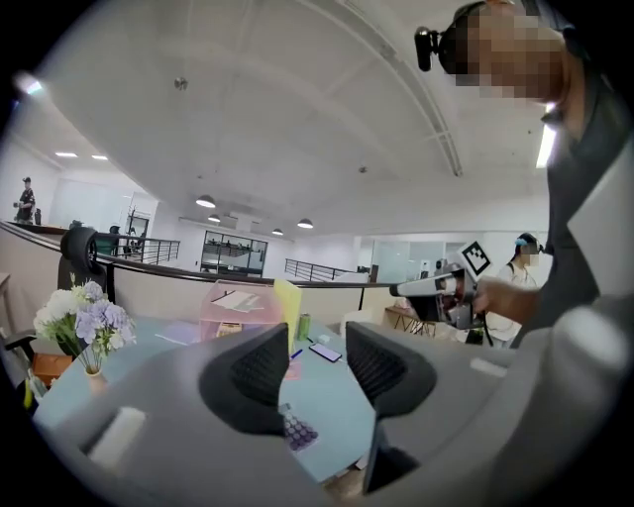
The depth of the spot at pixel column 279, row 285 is 0.6 meters.
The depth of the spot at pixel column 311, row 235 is 5.9 meters.
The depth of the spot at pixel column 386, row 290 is 1.7 meters.
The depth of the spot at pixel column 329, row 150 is 2.9 meters.
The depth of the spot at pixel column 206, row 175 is 3.7 meters.
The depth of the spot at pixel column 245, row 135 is 2.5 meters.
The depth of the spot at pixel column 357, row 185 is 4.1 meters.
